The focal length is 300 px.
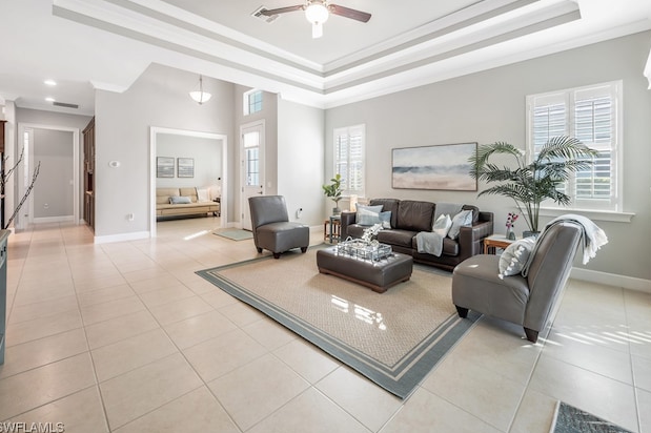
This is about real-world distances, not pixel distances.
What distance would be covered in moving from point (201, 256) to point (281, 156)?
110 inches

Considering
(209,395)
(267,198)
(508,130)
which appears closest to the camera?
(209,395)

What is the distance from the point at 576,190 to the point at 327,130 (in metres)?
5.01

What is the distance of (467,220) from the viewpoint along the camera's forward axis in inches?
167

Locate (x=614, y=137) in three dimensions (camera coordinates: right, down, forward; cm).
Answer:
(342, -94, 357)

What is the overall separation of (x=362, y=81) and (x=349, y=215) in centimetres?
257

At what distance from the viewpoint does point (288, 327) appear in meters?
2.57

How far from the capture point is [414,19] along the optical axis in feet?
13.6

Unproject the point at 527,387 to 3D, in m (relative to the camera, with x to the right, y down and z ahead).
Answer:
(1.23, 1.04, 1.85)

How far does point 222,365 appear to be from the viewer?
81.2 inches

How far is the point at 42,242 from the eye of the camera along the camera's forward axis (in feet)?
19.2

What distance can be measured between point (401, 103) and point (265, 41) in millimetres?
2638

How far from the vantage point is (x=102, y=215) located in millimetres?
5868

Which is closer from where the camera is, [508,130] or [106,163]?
[508,130]

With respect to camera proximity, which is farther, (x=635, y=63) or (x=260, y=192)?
(x=260, y=192)

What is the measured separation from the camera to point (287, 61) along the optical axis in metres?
5.43

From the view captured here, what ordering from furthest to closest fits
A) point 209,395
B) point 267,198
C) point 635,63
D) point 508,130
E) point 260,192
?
point 260,192
point 267,198
point 508,130
point 635,63
point 209,395

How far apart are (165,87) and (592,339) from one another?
26.1ft

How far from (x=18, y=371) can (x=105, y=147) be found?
4996mm

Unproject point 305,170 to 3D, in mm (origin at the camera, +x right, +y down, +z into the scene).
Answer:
(-464, -1060, 7067)

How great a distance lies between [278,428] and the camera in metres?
1.54

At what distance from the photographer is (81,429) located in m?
1.53

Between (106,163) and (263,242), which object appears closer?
(263,242)
